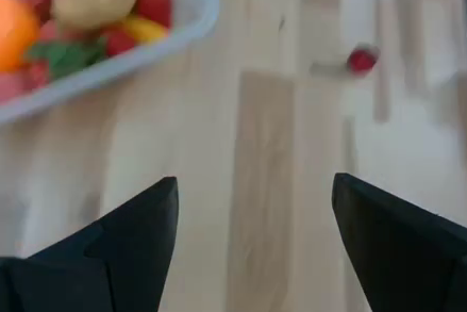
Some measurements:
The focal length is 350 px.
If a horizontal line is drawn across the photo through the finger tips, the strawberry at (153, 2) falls above it.
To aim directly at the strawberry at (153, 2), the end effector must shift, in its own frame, up.
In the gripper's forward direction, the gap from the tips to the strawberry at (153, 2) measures 0.164 meters.
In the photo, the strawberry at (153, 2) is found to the left of the gripper.
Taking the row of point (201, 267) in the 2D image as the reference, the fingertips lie above it.
